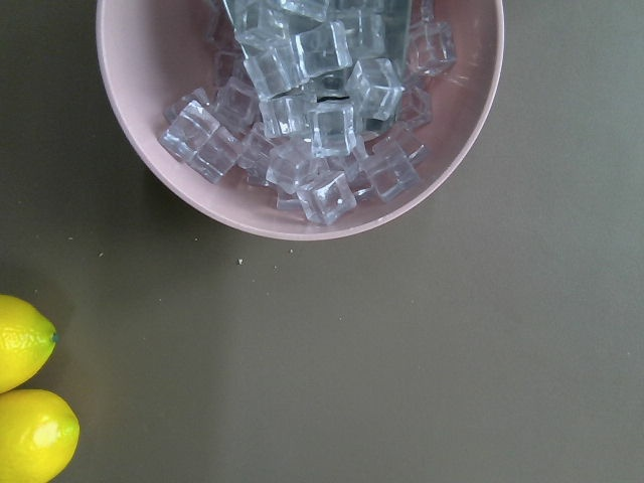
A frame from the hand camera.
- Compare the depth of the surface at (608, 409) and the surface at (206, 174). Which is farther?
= surface at (608, 409)
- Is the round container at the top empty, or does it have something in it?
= It has a pile of clear cubes in it.
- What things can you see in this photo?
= There is a pink bowl holding clear ice-like cubes, and two yellow lemons on a grey-brown surface.
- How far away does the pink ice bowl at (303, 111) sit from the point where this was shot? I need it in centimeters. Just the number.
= 24
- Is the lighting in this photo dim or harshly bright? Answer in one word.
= Dim
